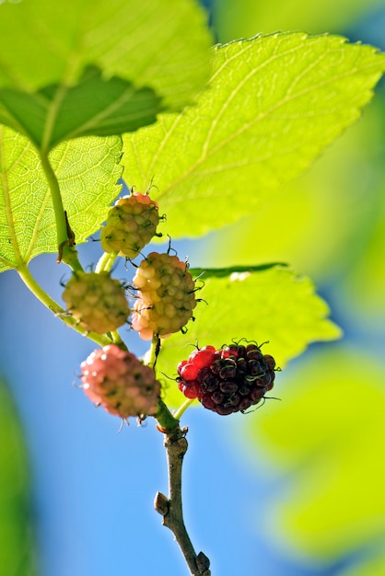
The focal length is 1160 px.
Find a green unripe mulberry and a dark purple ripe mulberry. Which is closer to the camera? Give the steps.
Green unripe mulberry: at (97, 301), depth ≈ 20.1 cm
Dark purple ripe mulberry: at (227, 377), depth ≈ 23.0 cm
Depths: 20.1 < 23.0
Closer: green unripe mulberry
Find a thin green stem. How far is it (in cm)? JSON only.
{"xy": [60, 218], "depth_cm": 21.7}
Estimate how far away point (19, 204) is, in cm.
23.2
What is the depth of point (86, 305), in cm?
20.1
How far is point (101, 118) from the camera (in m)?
0.200
